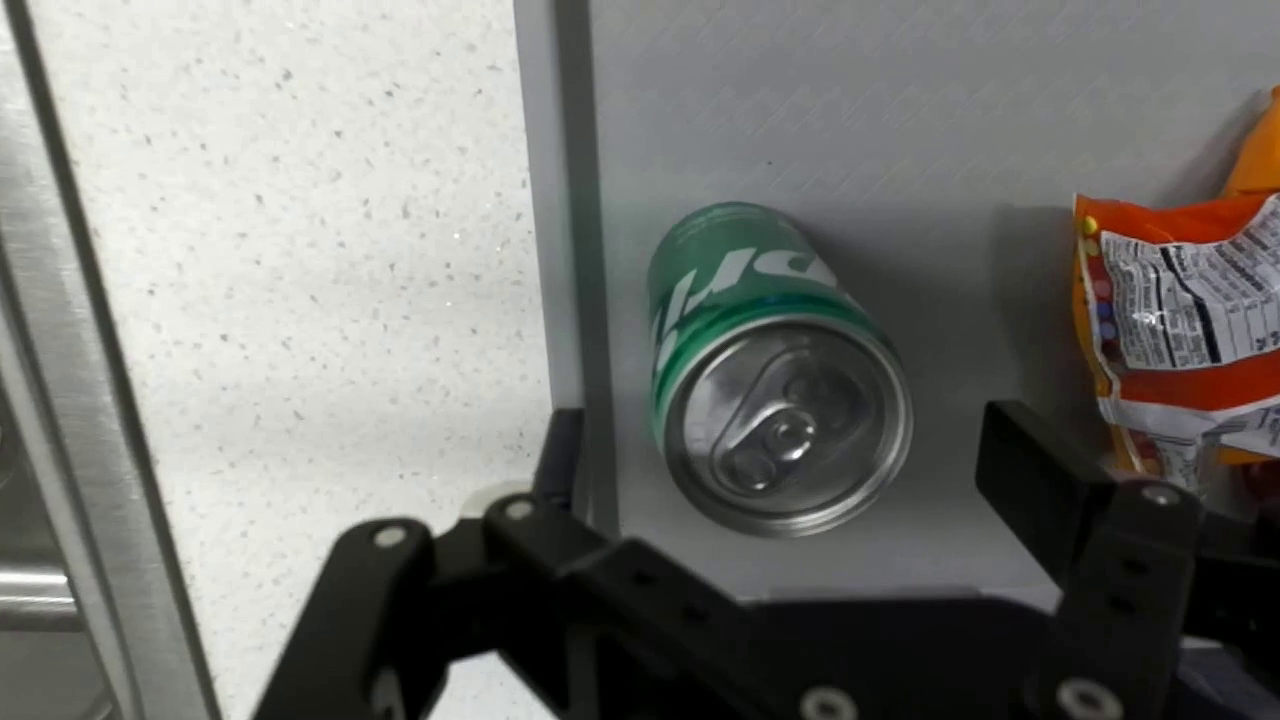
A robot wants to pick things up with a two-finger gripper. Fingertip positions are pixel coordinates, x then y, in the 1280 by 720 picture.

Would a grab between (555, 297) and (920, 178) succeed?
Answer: No

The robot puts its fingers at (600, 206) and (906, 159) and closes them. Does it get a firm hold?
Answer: No

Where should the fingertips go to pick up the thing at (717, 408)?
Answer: [[625, 420], [917, 318]]

